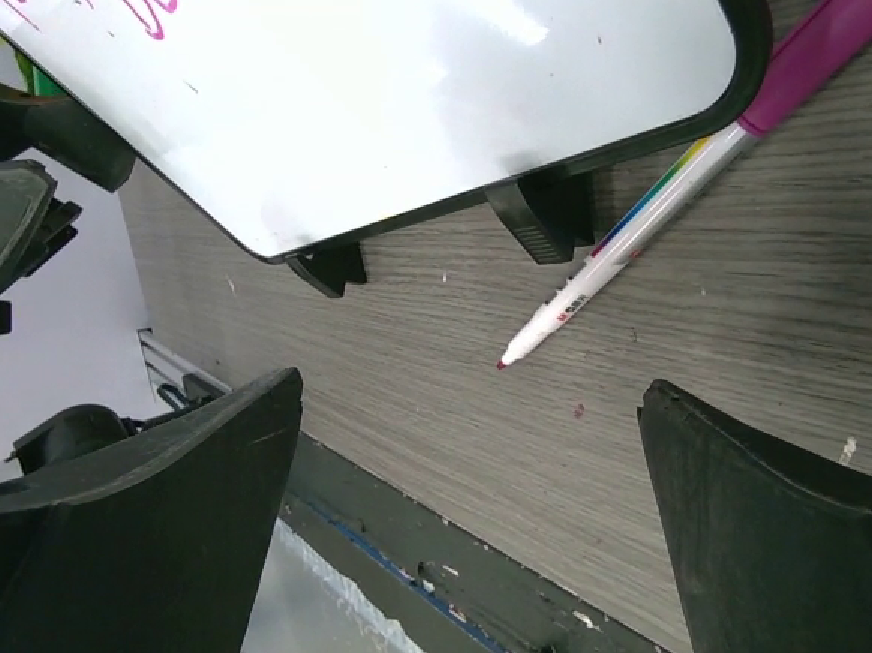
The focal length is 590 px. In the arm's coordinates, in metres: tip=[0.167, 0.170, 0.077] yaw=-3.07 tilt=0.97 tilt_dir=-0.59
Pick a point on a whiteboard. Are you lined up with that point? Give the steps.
Whiteboard: at (321, 99)
Where the gripper would land if lowered straight down: (623, 329)
Error right in the image ≈ -0.076 m
Error up in the image ≈ 0.069 m
Image right, in the arm's axes = (cos(yaw), sin(yaw)) = (cos(-3.07), sin(-3.07)) = (-0.997, -0.072)
Image up, in the arm's axes = (-sin(yaw), cos(yaw)) = (0.072, -0.997)
Move = error right × image right + error up × image up = -0.076 × (-0.997, -0.072) + 0.069 × (0.072, -0.997) = (0.081, -0.063) m
Goal = tip + move = (0.167, 0.170) + (0.081, -0.063) = (0.248, 0.107) m
Length of the move = √(0.081² + (-0.063)²) = 0.103 m
Lined up (within 0.02 m)? 0.103 ≥ 0.02, so no
